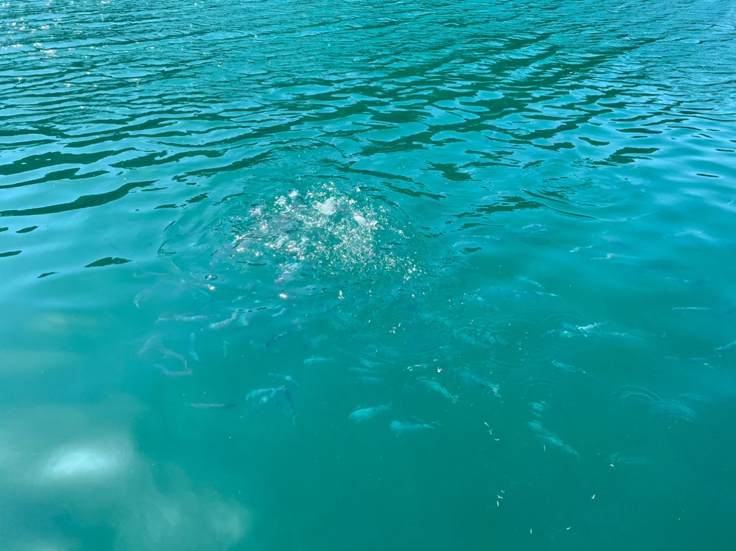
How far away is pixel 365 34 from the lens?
24641 millimetres

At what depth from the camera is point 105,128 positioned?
14797mm

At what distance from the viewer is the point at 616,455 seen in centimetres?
597

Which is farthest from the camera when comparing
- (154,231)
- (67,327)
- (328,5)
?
(328,5)

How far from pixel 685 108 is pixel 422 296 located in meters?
13.8

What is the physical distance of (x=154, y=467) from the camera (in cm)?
583

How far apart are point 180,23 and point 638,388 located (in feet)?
89.3

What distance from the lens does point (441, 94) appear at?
1777 cm

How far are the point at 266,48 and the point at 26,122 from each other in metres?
10.2

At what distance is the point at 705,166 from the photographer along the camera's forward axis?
12.9m

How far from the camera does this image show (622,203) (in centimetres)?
1104

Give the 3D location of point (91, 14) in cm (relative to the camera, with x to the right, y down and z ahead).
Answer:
(-1498, -1414, 2802)

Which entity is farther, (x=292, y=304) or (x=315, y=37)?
(x=315, y=37)

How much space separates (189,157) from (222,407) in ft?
27.7

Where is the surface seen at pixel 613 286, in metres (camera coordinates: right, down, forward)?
(4.10, 0.18, 8.66)

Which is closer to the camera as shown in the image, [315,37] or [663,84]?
[663,84]

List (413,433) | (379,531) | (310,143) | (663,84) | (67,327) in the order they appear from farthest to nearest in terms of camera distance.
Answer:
(663,84), (310,143), (67,327), (413,433), (379,531)

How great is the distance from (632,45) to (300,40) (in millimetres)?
14663

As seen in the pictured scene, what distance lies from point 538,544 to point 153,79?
62.2ft

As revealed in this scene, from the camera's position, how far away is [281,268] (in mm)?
8758

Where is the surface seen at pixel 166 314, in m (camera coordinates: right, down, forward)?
(-3.07, 0.59, 7.88)

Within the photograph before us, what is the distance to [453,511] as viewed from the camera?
5.38 m
